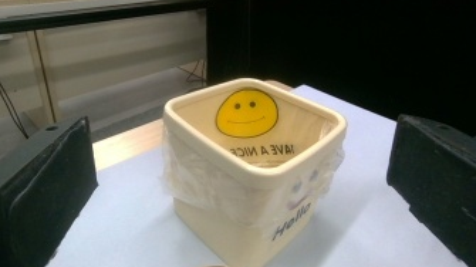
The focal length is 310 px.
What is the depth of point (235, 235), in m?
0.30
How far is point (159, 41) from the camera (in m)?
1.80
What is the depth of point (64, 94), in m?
1.52
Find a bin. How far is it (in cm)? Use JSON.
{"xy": [253, 152], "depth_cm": 43.5}
